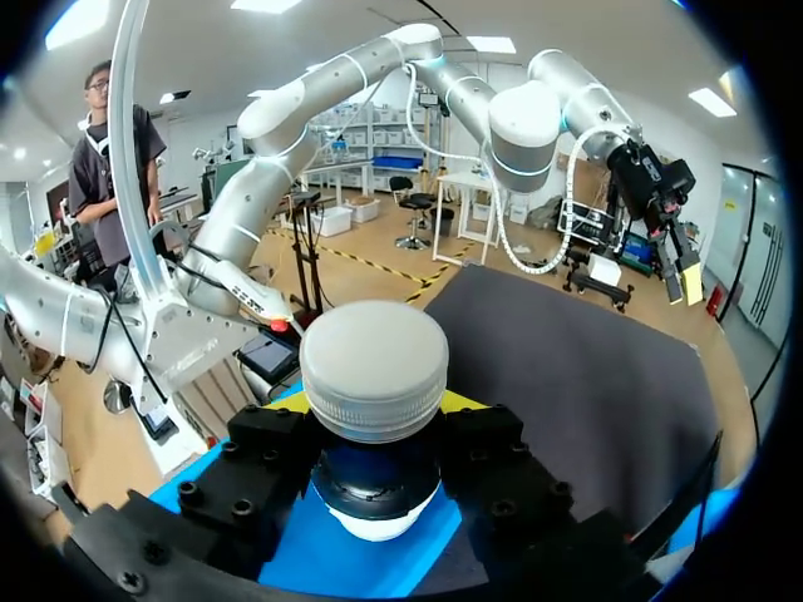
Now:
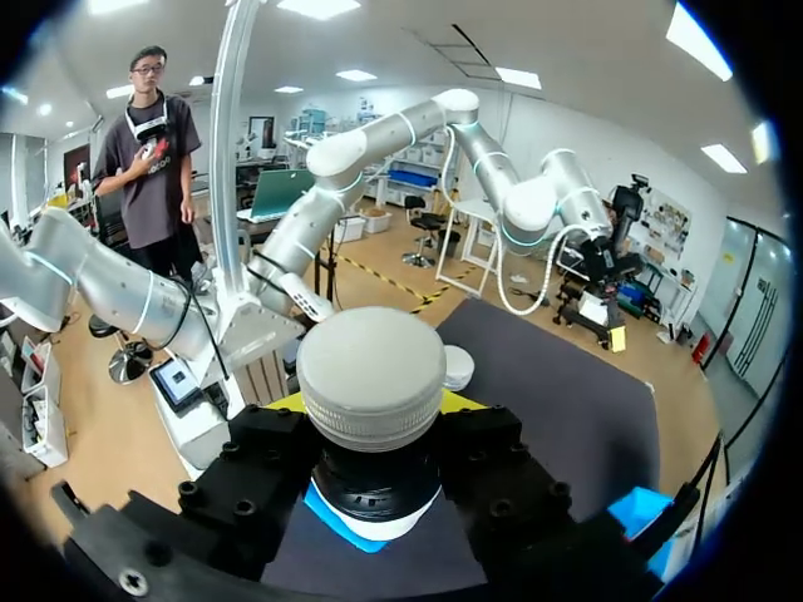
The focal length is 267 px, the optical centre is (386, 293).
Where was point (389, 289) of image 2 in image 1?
[385, 276]
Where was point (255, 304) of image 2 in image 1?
[180, 305]
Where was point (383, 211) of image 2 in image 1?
[370, 198]
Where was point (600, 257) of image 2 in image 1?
[640, 168]
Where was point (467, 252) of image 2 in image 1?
[463, 229]
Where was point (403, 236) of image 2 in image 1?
[394, 221]
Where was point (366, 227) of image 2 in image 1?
[355, 217]
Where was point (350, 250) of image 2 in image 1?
[340, 242]
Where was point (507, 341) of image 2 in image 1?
[525, 314]
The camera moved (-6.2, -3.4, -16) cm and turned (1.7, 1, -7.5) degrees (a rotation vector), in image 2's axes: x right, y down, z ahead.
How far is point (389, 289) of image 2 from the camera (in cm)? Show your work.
Same point in image 1: (385, 276)
Lens distortion: small
Corrected for the turn = (385, 276) rotated by (-1.7, -1, 7.5) degrees = (382, 284)
Disparity in x = 382 - 389 = -7 px, too small to triangulate
Depth by eye ~ 215.4 cm
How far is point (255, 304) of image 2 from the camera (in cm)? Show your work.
Same point in image 1: (180, 305)
Lens distortion: too large to triangulate
Depth by eye ~ 45.5 cm
